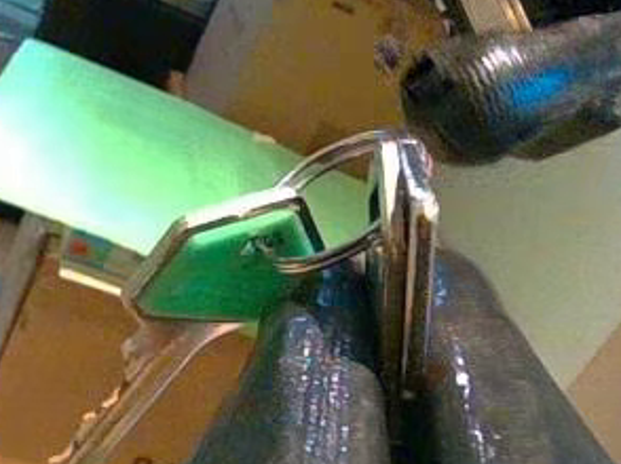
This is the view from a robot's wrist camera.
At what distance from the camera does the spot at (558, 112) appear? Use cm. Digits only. 12.0
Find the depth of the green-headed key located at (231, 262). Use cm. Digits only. 9.9
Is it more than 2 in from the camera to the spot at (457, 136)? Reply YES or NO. YES
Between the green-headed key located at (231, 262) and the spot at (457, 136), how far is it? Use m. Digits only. 0.035
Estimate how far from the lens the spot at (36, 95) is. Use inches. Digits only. 35.8
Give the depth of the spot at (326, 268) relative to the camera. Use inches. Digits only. 3.5
